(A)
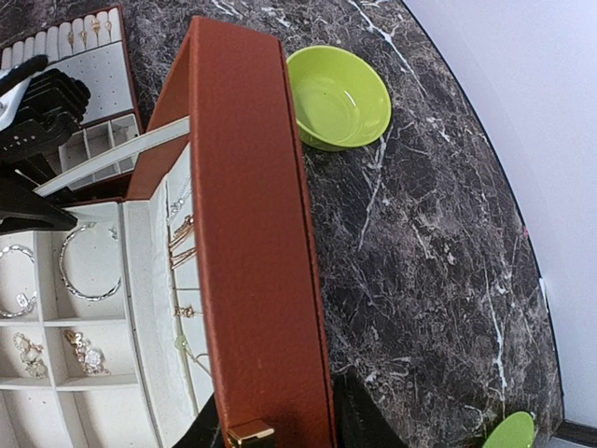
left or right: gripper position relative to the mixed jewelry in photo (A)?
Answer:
right
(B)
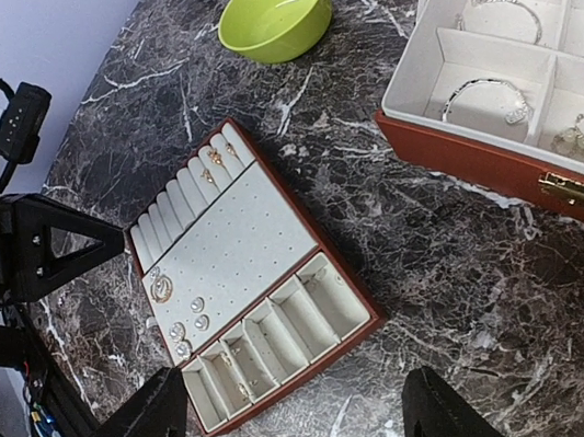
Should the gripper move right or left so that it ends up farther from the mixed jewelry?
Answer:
left
